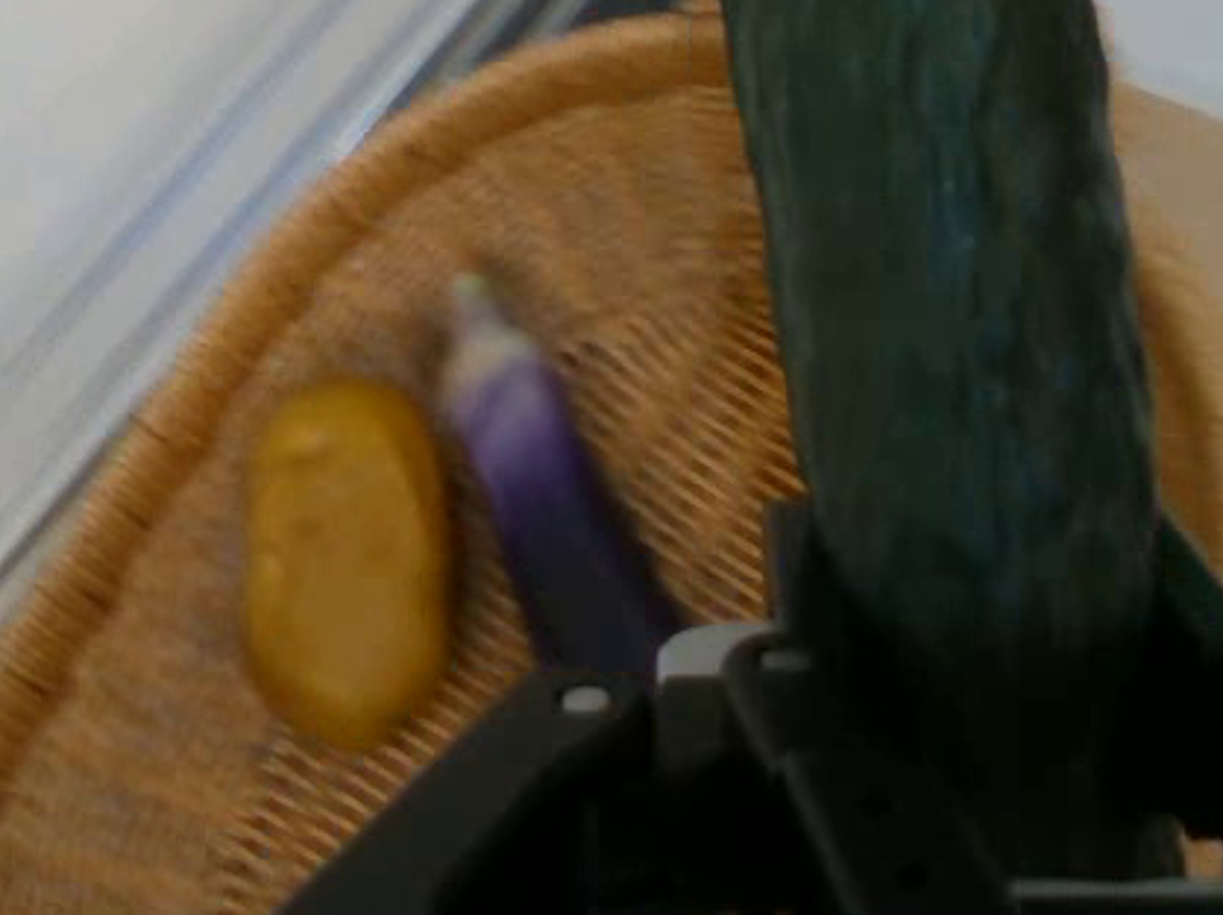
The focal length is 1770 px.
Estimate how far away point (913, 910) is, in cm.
10.0
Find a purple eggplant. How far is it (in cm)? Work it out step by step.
Location: (544, 505)
Edge pixels: (488, 508), (590, 456)
Size in the image = √((590 - 488)² + (508 - 456)²) = 114 px
Physical size ≈ 2.9 cm
Depth = focal length · physical size / size in the image = 1770 · 2.9 / 114 = 45.0 cm
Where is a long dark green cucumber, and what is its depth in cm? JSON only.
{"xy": [925, 153], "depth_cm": 13.9}
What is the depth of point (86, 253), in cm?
58.2
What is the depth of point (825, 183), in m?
0.143
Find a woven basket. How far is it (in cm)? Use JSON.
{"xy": [92, 769], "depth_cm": 45.5}
